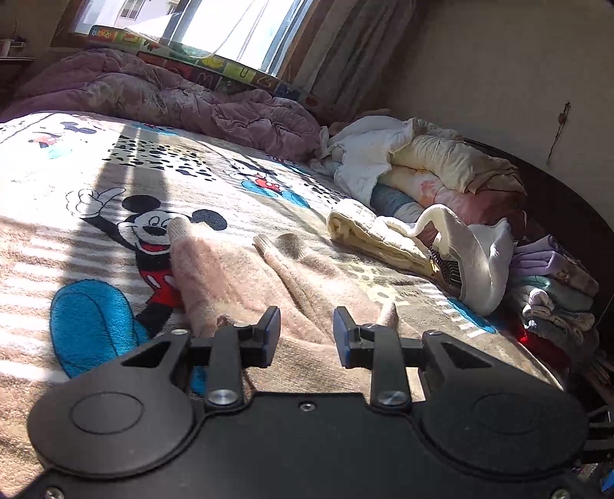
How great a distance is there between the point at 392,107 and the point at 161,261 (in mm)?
1967

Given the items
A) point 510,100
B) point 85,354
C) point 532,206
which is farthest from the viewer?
point 510,100

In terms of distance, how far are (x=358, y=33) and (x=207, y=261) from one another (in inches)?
75.51

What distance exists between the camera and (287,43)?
1.420 m

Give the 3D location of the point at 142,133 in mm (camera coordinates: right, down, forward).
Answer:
(-530, -363, 750)

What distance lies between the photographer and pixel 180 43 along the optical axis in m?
1.102

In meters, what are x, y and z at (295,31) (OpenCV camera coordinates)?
(-0.080, -1.318, 1.384)

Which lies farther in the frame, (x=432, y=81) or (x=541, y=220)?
(x=432, y=81)

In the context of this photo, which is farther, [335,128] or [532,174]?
[335,128]

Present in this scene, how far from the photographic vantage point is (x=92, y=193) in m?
0.324

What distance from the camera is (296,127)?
1392 millimetres

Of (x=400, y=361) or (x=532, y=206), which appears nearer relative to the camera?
(x=400, y=361)

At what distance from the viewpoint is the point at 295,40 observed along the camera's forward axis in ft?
4.616

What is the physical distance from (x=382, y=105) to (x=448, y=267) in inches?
63.83

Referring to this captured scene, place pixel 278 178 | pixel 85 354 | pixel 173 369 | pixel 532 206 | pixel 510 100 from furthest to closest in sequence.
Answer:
pixel 510 100 > pixel 532 206 > pixel 278 178 > pixel 85 354 > pixel 173 369

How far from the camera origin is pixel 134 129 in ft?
2.505

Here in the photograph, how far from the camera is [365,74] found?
5.413 ft

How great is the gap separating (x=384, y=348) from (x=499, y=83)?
1.807m

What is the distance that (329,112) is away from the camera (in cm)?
172.2

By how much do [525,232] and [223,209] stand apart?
0.925 metres

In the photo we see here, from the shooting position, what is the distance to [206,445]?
0.045 metres

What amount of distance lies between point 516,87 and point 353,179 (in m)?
1.147

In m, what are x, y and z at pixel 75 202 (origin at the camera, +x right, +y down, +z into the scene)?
(-0.313, -0.061, 0.286)
